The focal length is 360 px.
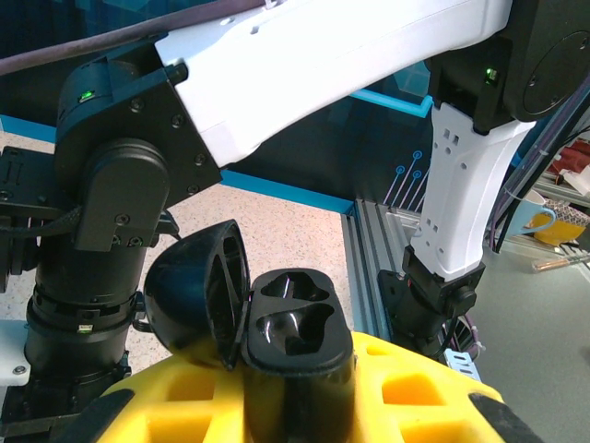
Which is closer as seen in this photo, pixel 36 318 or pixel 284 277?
pixel 284 277

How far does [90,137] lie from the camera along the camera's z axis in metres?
0.15

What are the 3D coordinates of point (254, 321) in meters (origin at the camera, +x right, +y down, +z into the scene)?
(-0.009, 0.022, 0.077)

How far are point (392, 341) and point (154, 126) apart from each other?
42.5 centimetres

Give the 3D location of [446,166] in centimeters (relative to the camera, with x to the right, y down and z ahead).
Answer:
(13.2, -4.7, 31.0)

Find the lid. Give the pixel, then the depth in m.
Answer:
(198, 289), 0.070 m

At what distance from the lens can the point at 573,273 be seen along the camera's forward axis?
29.75 inches

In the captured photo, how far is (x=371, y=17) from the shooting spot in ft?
0.57

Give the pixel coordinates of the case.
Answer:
[297,341]

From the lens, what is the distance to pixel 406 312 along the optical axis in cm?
47.7

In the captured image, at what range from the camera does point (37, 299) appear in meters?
0.20

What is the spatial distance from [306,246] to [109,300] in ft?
1.32

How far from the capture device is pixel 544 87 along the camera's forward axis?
0.747ft

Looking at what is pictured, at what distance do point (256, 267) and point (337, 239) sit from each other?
17.1 cm

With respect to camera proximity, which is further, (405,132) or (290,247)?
(405,132)

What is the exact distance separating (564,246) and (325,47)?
920 mm

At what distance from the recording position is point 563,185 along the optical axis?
114.2cm

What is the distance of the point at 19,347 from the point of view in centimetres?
21.6

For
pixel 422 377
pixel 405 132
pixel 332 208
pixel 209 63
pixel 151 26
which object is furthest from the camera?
pixel 332 208
